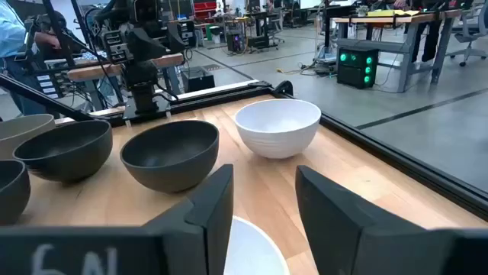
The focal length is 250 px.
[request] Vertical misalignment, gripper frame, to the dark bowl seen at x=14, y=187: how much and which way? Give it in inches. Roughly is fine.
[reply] Down 5 inches
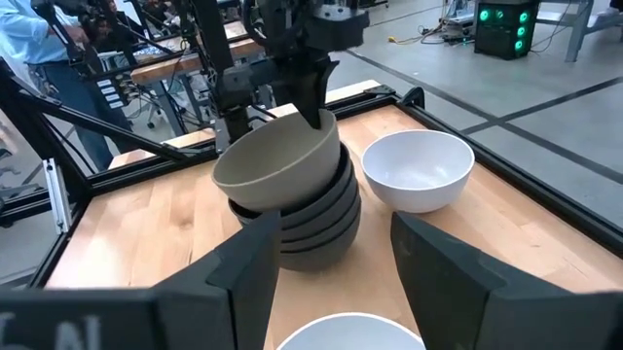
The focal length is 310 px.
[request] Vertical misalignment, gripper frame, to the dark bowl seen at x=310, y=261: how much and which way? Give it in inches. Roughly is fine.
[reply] Down 6 inches
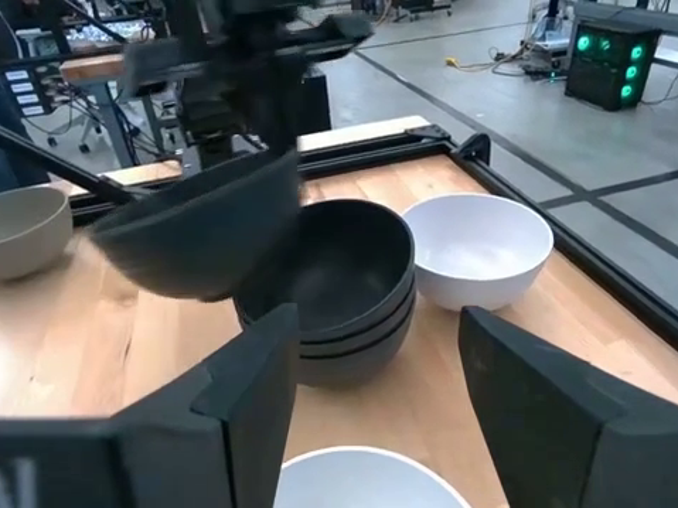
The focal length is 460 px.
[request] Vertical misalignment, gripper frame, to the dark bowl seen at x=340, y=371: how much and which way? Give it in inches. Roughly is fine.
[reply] Down 6 inches
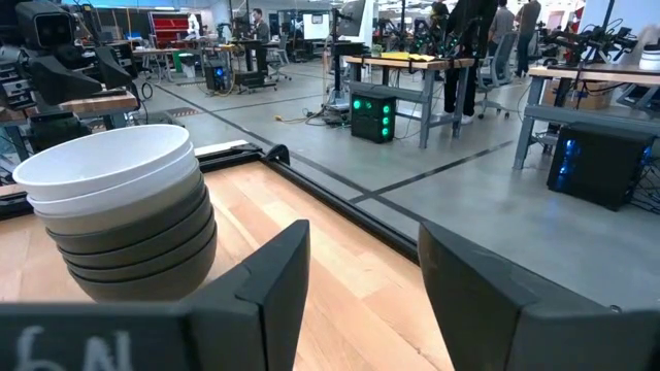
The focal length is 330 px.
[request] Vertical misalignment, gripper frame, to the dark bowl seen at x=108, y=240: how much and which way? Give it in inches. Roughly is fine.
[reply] Down 3 inches
